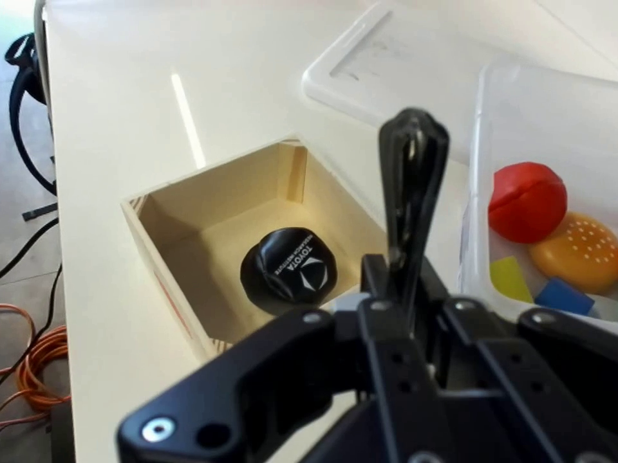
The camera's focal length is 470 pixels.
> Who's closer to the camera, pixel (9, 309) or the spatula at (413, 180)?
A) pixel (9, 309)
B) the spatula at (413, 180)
B
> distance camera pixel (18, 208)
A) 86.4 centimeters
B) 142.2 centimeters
B
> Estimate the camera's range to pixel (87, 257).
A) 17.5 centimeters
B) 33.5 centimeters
B
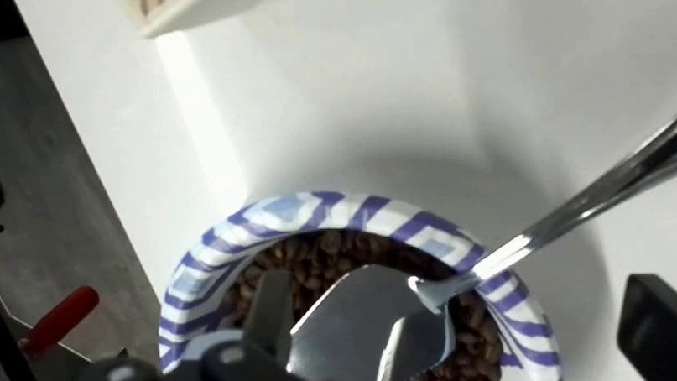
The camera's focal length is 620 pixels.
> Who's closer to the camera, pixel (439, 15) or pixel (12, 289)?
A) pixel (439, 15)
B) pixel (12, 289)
A
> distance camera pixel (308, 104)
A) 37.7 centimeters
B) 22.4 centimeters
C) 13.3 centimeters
B
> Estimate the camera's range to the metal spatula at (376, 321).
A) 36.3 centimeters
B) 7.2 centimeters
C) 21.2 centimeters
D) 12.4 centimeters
C
